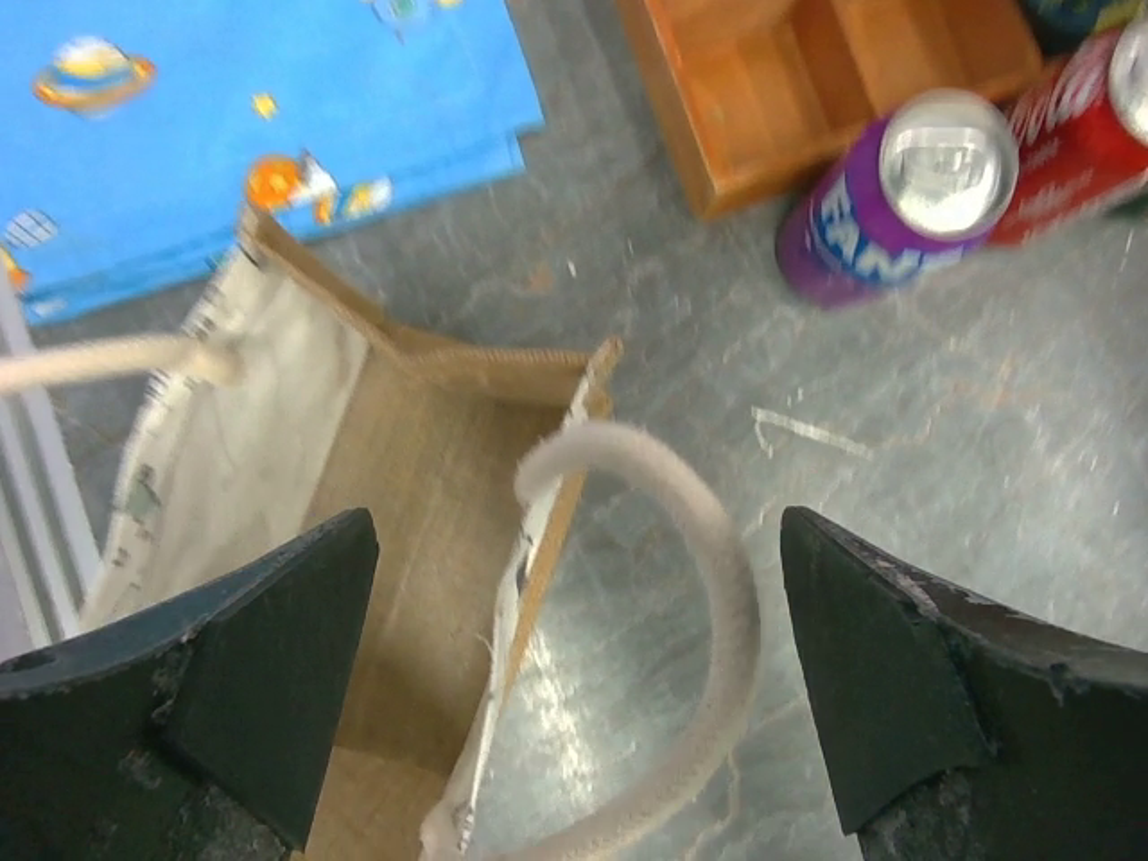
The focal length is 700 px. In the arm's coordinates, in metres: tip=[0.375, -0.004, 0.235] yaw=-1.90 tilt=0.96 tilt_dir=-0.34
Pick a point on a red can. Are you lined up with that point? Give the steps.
Red can: pixel (1078, 124)
Where the gripper would land if it went straight down: (576, 501)
Offset right in the image: about 0.204 m
Offset up in the image: about 0.150 m
Image right, in the arm's axes = (cos(yaw), sin(yaw)) = (cos(-1.90), sin(-1.90)) = (-0.323, -0.946)
Image up, in the arm's axes = (-sin(yaw), cos(yaw)) = (0.946, -0.323)
Move = offset right * image right + offset up * image up = 0.204 * (-0.323, -0.946) + 0.150 * (0.946, -0.323) = (0.076, -0.241) m
Target = tip + move = (0.375, -0.004) + (0.076, -0.241) = (0.451, -0.245) m
Length of the move = sqrt(0.076^2 + (-0.241)^2) = 0.253 m
Lined up (within 0.02 m)? 0.253 >= 0.02, so no
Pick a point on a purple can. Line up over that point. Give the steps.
Purple can: pixel (919, 192)
Where the gripper would land if it went straight down: (576, 501)
Offset right in the image: about 0.131 m
Offset up in the image: about 0.117 m
Image right, in the arm's axes = (cos(yaw), sin(yaw)) = (cos(-1.90), sin(-1.90)) = (-0.323, -0.946)
Image up, in the arm's axes = (-sin(yaw), cos(yaw)) = (0.946, -0.323)
Move = offset right * image right + offset up * image up = 0.131 * (-0.323, -0.946) + 0.117 * (0.946, -0.323) = (0.068, -0.162) m
Target = tip + move = (0.375, -0.004) + (0.068, -0.162) = (0.443, -0.166) m
Length of the move = sqrt(0.068^2 + (-0.162)^2) = 0.176 m
Already lined up (within 0.02 m)? 0.176 >= 0.02, so no
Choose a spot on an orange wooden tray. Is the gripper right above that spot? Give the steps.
Orange wooden tray: pixel (763, 103)
Where the gripper would land if it went straight down: (576, 501)
Offset right in the image: about 0.103 m
Offset up in the image: about 0.213 m
Image right, in the arm's axes = (cos(yaw), sin(yaw)) = (cos(-1.90), sin(-1.90)) = (-0.323, -0.946)
Image up, in the arm's axes = (-sin(yaw), cos(yaw)) = (0.946, -0.323)
Move = offset right * image right + offset up * image up = 0.103 * (-0.323, -0.946) + 0.213 * (0.946, -0.323) = (0.168, -0.166) m
Target = tip + move = (0.375, -0.004) + (0.168, -0.166) = (0.543, -0.170) m
Length of the move = sqrt(0.168^2 + (-0.166)^2) = 0.236 m
Lined up (within 0.02 m)? 0.236 >= 0.02, so no
